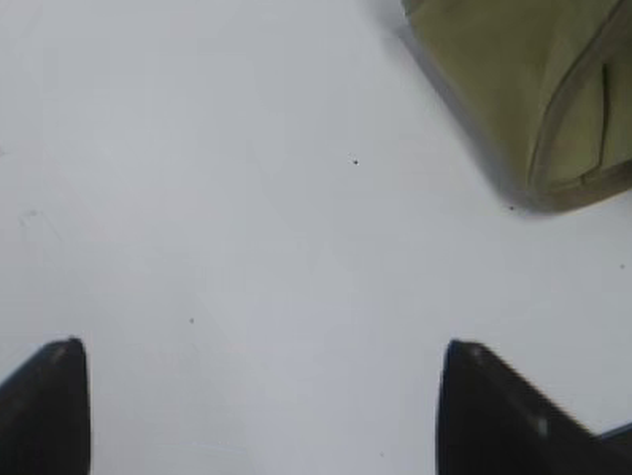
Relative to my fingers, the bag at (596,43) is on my right.
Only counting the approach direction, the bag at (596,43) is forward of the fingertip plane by 0.22 m.
